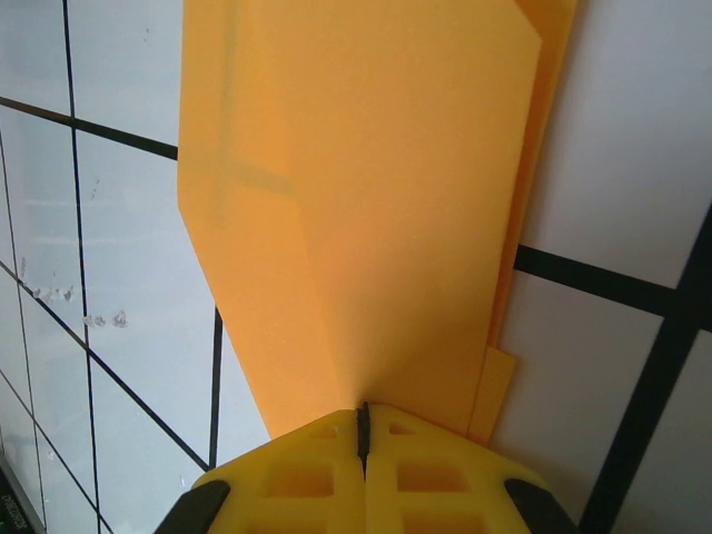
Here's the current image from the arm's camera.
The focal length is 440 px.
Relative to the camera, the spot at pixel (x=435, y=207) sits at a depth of 0.075 m.
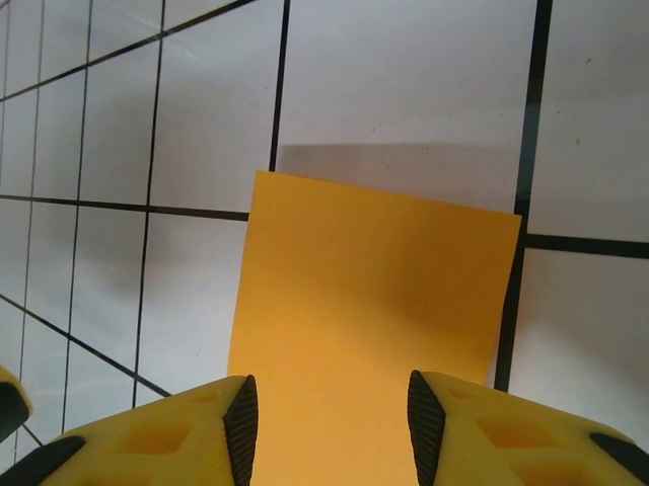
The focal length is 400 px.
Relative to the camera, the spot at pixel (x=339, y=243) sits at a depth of 0.134 m.
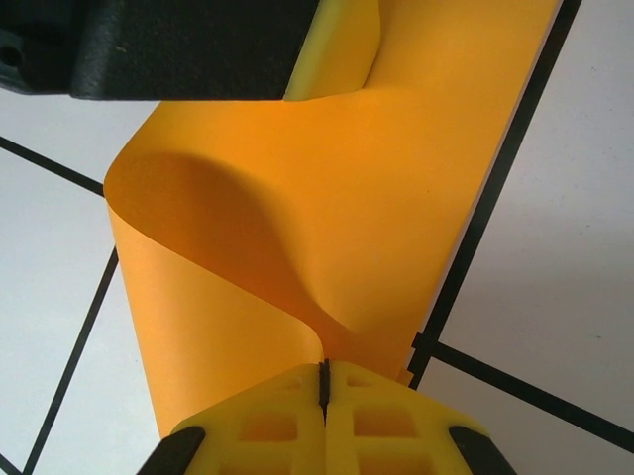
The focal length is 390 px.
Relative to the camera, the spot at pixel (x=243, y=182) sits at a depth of 0.113 m.
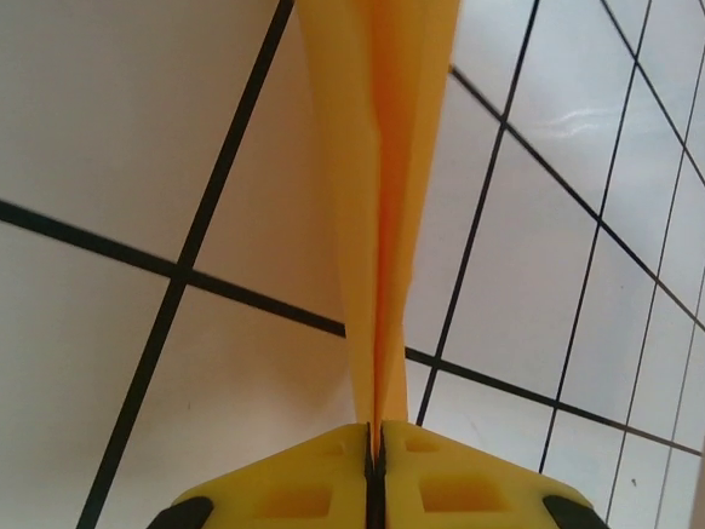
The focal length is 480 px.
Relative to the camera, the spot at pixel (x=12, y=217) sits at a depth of 0.094 m.
